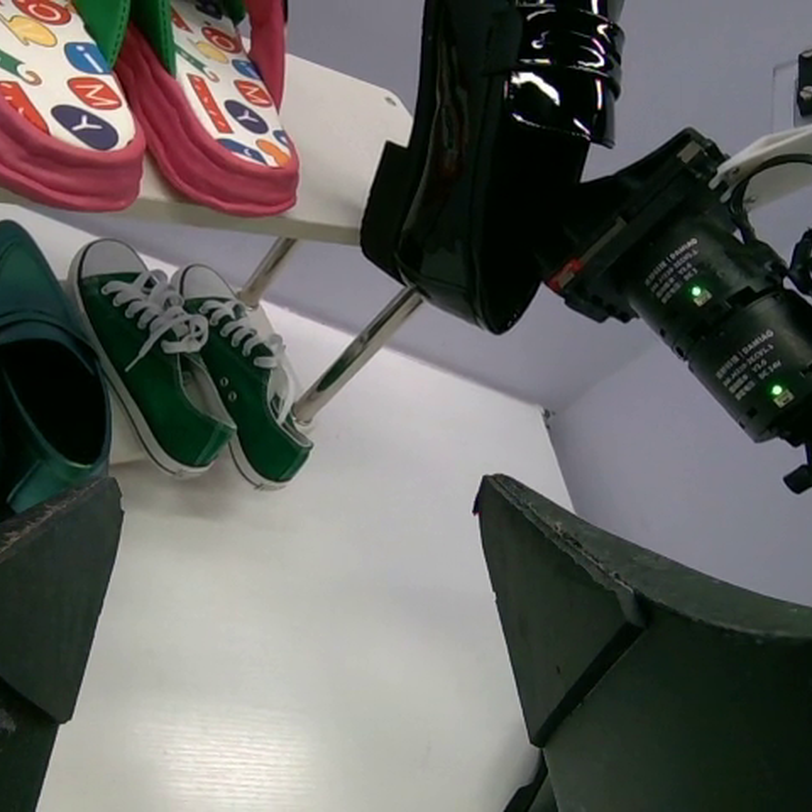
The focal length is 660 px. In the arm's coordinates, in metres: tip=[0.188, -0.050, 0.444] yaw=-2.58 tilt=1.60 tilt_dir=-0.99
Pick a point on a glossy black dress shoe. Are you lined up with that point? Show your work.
Glossy black dress shoe: at (520, 75)
Going straight down, the gripper lands: left of the picture
Offset right in the picture ≈ 0.094 m
Offset up in the picture ≈ 0.253 m
Picture right, in the arm's axes = (cos(yaw), sin(yaw)) = (cos(-2.58), sin(-2.58)) = (-0.846, -0.533)
Picture up, in the arm's axes = (-sin(yaw), cos(yaw)) = (0.533, -0.846)
Move = offset right * picture right + offset up * picture up = 0.094 * (-0.846, -0.533) + 0.253 * (0.533, -0.846) = (0.055, -0.264) m
Target = tip + move = (0.188, -0.050) + (0.055, -0.264) = (0.243, -0.314) m
Length of the move = sqrt(0.055^2 + (-0.264)^2) = 0.270 m
Lined up (within 0.02 m)? 0.270 >= 0.02, so no
